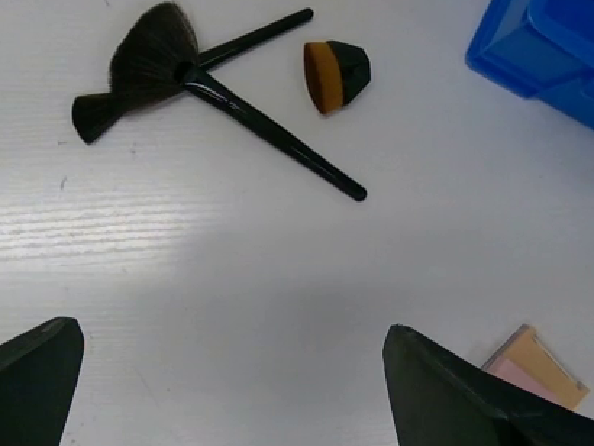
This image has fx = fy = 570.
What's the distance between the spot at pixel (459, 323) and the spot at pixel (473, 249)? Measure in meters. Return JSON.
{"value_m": 0.053}
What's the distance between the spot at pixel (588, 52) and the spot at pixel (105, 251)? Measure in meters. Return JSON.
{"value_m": 0.314}
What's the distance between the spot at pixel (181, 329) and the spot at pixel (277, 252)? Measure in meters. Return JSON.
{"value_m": 0.083}
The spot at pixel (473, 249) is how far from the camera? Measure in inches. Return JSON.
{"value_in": 16.3}
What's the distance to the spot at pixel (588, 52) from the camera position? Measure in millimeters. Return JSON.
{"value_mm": 342}
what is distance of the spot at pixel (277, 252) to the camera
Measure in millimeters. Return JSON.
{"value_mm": 388}
